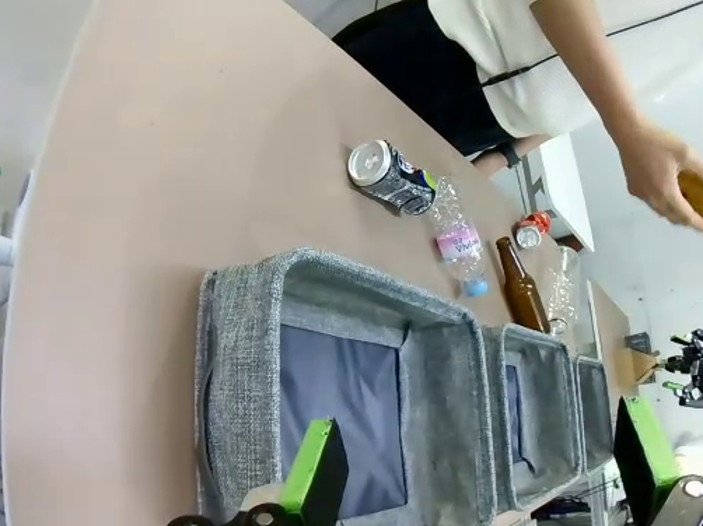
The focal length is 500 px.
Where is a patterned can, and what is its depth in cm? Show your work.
Location: (380, 168)
Edges: (376, 198), (405, 160)
Span in pixels = sqrt((405 - 376)^2 + (198 - 160)^2) = 48 px
Actual span: about 5.1 cm
Distance from the camera = focal length * actual span / span in pixels = 500 * 5.1 / 48 = 53.1 cm
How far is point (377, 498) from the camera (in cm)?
43.3
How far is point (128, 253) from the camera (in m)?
0.284
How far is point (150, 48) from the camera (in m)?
0.315
